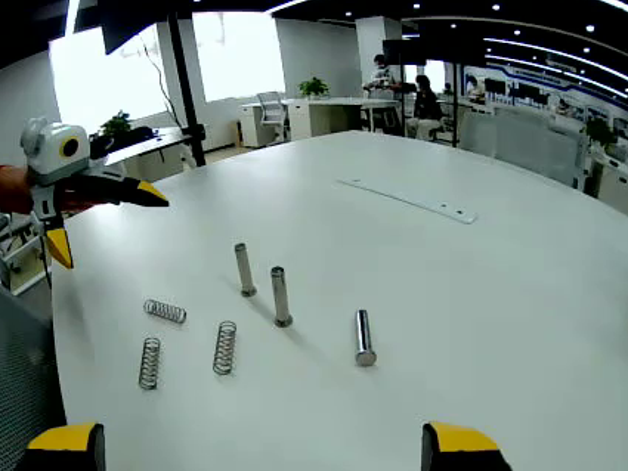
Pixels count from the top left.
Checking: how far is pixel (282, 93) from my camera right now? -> Pixel (282, 93) sits about 533 centimetres away.
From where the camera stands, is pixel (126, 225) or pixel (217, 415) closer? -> Pixel (217, 415) is closer.
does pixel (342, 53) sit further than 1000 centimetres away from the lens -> No.
